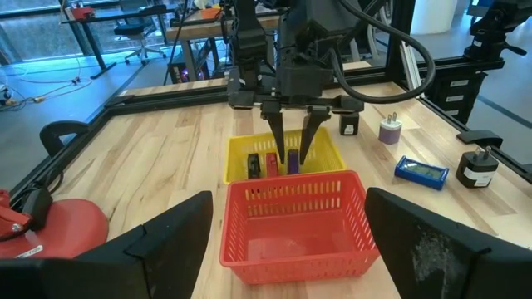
Estimate how much forward motion is left before the fingertips come level with the blue rectangular digital clock at x=426, y=174. In cm, please. -> 24.3
Approach-axis distance from fingertips to the yellow tray at x=324, y=161, please. In cm, please. -> 28.2
How far left/right must the TCP travel to sit in line with the blue rectangular digital clock at x=426, y=174? In cm, please. Use signs: + is left. -> -20.9
